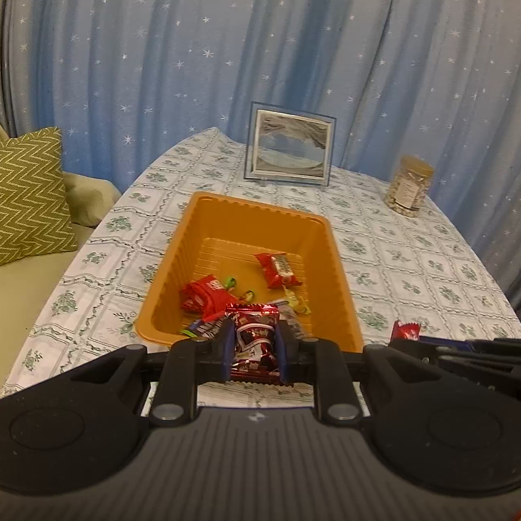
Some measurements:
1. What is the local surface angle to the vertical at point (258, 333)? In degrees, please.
74 deg
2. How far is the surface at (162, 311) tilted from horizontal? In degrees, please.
74 deg
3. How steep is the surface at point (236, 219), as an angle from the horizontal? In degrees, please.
74 deg
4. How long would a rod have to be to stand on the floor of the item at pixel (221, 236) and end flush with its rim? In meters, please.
0.063 meters
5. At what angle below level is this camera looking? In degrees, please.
39 deg
